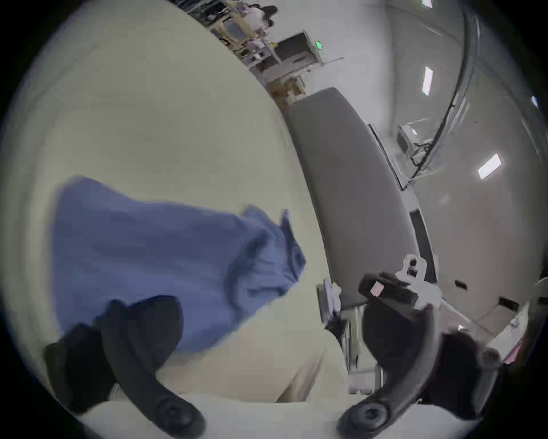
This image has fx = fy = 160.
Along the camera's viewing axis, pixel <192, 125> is 0.2 metres out.
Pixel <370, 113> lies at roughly 6.4 metres from the camera.
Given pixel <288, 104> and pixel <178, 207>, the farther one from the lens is pixel <288, 104>.
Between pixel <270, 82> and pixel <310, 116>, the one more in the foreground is pixel <310, 116>.
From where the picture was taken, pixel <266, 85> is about 4.2 metres away.
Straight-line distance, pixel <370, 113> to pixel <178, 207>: 10.0 metres.
